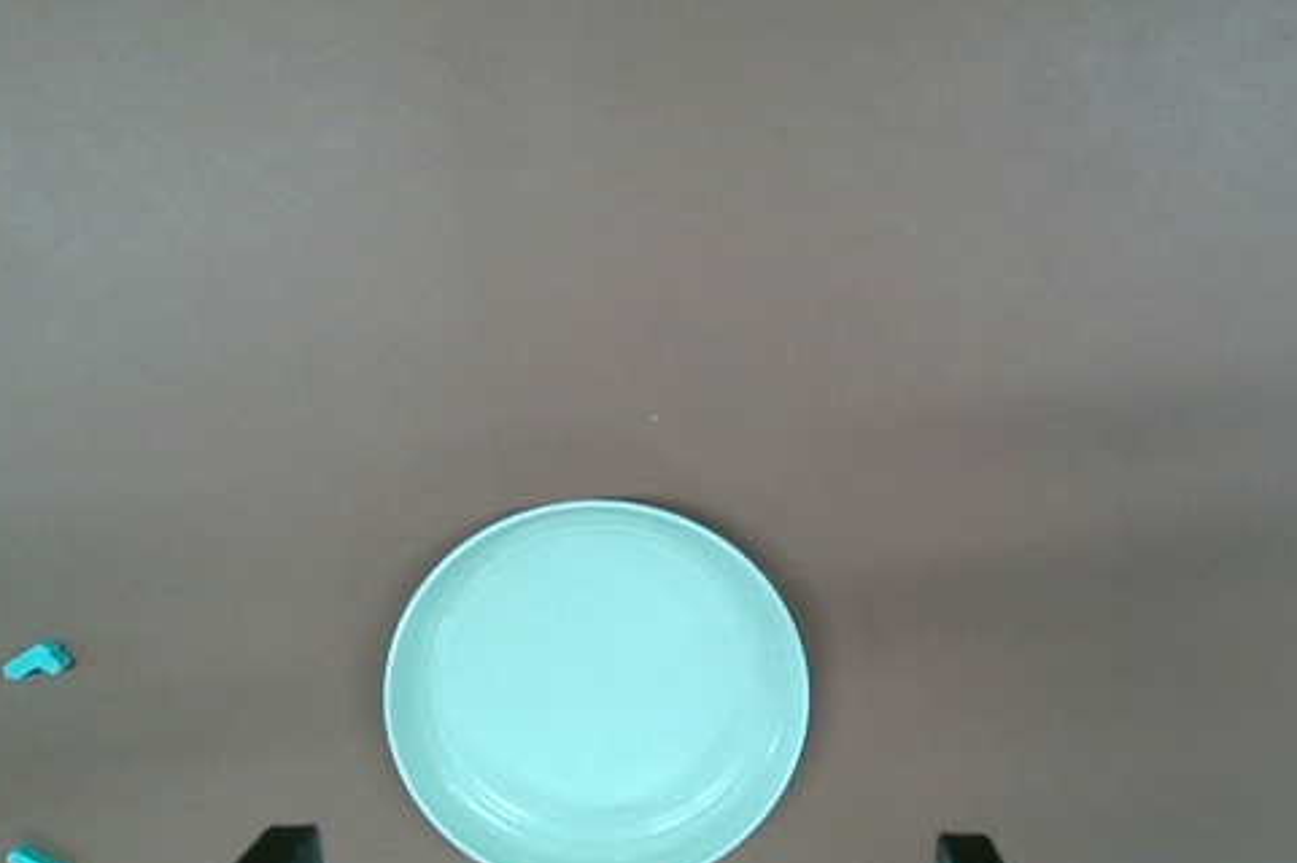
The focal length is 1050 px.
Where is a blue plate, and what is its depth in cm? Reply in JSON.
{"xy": [597, 680], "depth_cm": 50.7}
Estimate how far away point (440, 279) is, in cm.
46.8
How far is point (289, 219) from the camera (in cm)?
46.1
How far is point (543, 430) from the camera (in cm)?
48.4
